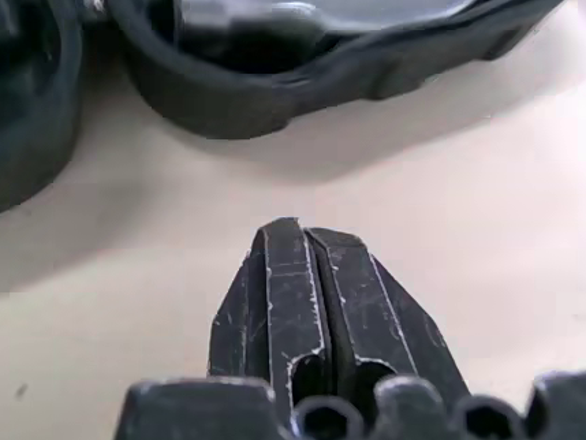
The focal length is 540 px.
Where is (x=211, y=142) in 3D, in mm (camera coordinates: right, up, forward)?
(-23, 22, 152)

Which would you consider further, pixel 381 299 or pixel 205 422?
pixel 381 299

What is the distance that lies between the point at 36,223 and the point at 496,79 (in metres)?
0.16

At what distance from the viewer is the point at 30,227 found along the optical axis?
12.7 cm

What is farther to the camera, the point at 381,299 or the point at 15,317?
the point at 15,317

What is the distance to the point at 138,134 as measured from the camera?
147mm

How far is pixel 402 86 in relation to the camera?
16.2 centimetres

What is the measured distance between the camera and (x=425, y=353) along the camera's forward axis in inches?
2.56

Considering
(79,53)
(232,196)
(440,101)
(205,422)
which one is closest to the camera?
(205,422)

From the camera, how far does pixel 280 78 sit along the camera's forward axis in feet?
0.41

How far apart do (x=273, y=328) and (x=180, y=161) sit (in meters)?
0.09

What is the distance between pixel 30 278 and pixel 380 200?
0.10m

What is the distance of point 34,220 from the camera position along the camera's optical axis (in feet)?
0.42

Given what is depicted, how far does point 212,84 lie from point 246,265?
0.06m

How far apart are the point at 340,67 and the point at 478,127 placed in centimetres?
7.1

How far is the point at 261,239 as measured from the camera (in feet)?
0.28

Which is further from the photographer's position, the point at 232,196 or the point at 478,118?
the point at 478,118

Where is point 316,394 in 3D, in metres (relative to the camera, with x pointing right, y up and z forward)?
(0.003, -0.021, 0.066)

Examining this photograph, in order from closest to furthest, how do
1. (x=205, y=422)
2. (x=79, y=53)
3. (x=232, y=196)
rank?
(x=205, y=422)
(x=79, y=53)
(x=232, y=196)

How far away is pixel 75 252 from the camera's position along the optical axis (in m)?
0.13

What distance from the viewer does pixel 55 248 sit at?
0.415ft

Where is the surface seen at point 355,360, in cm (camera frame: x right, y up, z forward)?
(0.7, -1.6, 6.3)
